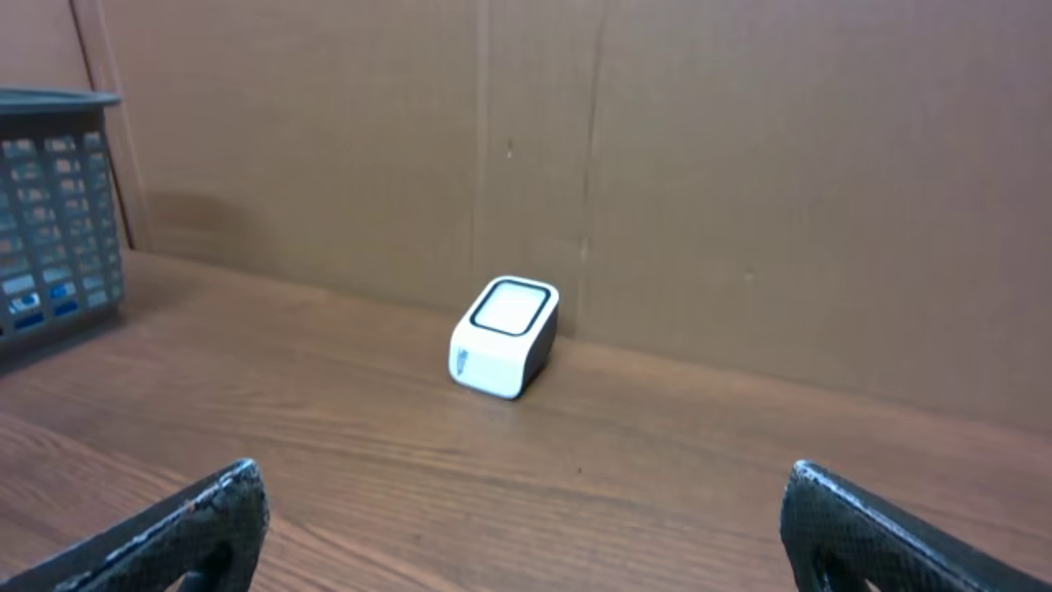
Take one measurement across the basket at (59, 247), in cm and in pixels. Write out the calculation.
Real size ≈ 26.8 cm
Edges: (61, 92), (61, 332)
Size in pixels = 332 − 92 = 240 px
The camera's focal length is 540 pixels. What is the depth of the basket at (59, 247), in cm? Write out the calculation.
Distance from the camera = focal length × real size ÷ size in pixels = 540 × 26.8 ÷ 240 = 60.3 cm
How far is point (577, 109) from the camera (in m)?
0.612
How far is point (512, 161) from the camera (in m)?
0.662
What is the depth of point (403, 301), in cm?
79.5
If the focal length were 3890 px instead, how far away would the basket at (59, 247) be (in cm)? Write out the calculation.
Distance from the camera = focal length × real size ÷ size in pixels = 3890 × 26.8 ÷ 240 = 434.4 cm
